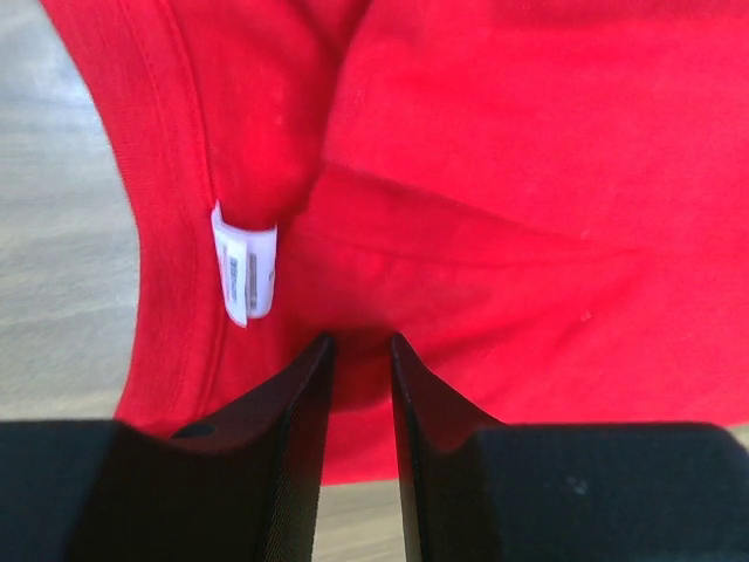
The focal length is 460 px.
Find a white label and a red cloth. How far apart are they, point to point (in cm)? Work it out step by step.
White label: pixel (246, 252), depth ~ 12.8 cm
Red cloth: pixel (506, 184), depth ~ 13.4 cm
Offset across the image ~ 7.7 cm
Depth offset = 13.4 - 12.8 = 0.6 cm
Total distance = sqrt(offset across the image**2 + depth offset**2) = sqrt(7.7**2 + 0.6**2) = 7.7 cm
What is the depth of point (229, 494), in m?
0.053
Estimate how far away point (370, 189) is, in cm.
13.4
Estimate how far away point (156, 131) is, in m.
0.119
